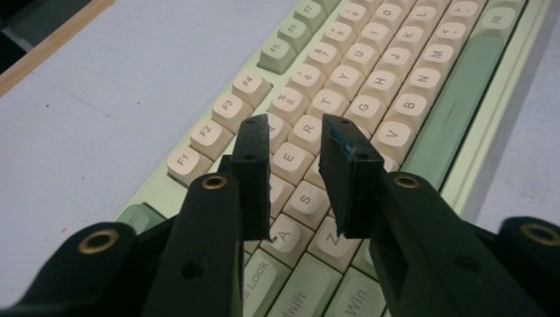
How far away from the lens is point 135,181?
7.75 inches

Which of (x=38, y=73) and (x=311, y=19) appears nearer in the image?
(x=311, y=19)

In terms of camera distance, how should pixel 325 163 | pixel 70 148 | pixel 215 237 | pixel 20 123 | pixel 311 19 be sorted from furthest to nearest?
pixel 20 123
pixel 70 148
pixel 311 19
pixel 325 163
pixel 215 237

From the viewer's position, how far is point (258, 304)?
0.367 ft

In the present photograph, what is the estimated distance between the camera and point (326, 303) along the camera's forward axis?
0.360ft

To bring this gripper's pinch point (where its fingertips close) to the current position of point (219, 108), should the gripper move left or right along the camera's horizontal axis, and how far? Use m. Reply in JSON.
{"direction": "left", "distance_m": 0.038}

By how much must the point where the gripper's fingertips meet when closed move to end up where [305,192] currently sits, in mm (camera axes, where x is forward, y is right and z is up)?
(22, 7, -20)

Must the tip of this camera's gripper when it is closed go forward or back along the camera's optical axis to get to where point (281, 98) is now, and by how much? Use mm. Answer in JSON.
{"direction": "forward", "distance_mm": 47}

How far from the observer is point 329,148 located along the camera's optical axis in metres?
0.10

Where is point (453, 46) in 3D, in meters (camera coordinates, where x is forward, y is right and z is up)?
(0.156, 0.095, 0.061)

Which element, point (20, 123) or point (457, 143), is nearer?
point (457, 143)

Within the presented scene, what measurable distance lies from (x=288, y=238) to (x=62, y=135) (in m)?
0.23

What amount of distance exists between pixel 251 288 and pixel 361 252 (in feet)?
0.15

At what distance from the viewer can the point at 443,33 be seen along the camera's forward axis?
0.518 feet

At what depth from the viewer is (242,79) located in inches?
6.45

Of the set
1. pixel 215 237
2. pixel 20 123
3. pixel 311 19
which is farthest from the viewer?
pixel 20 123

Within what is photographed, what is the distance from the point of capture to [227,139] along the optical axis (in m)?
0.15

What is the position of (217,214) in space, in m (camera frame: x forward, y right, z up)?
(0.066, -0.015, -0.013)

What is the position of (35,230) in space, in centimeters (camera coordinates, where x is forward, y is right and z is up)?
(19.6, -16.9, -4.9)

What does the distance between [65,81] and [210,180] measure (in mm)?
293

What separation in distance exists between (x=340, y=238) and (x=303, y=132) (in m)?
0.06

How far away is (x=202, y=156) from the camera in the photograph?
0.15 m

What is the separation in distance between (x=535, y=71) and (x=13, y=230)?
35.2 cm

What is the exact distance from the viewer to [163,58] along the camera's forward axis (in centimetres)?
26.2

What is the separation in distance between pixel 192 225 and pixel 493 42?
0.17 meters

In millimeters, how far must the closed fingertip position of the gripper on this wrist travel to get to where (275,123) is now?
43

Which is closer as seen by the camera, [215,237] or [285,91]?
[215,237]
